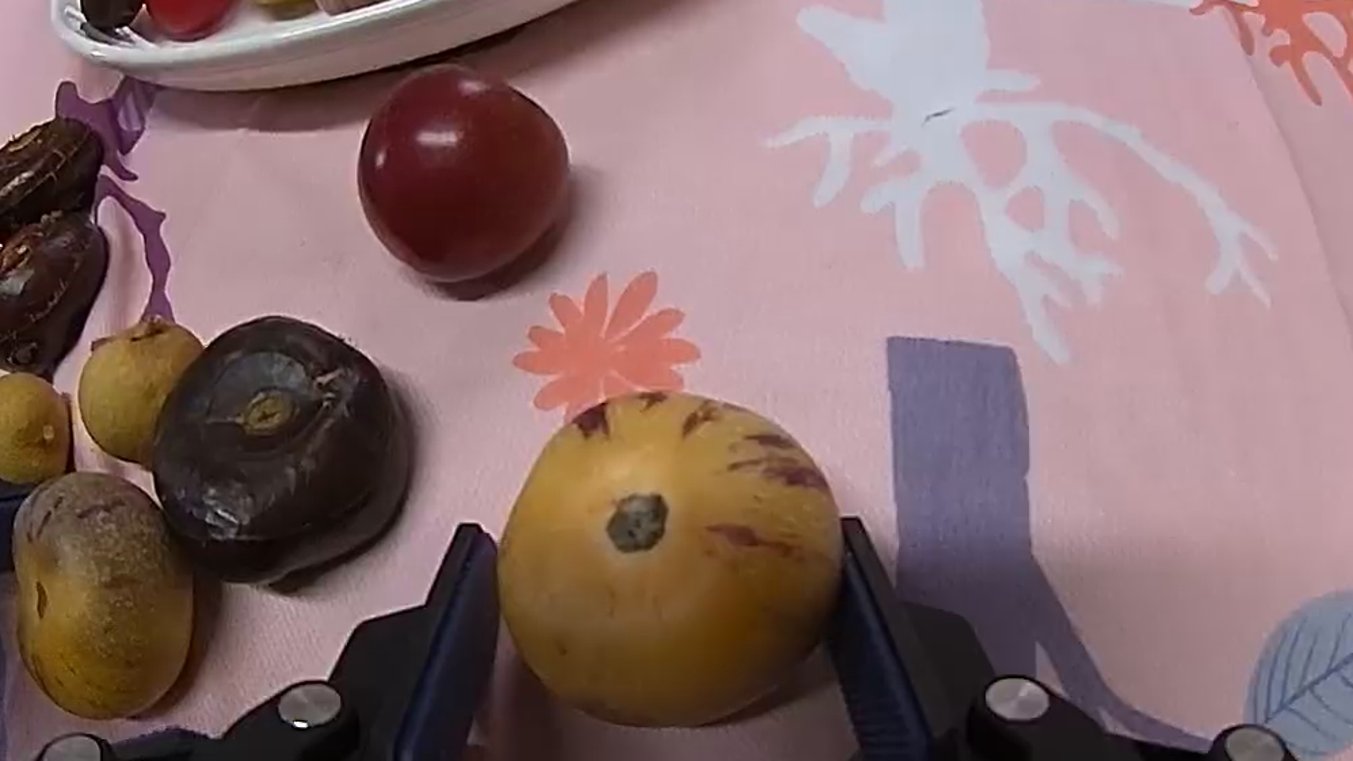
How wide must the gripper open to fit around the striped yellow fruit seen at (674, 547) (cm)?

4.3 centimeters

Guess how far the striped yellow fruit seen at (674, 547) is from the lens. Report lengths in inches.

3.8 inches

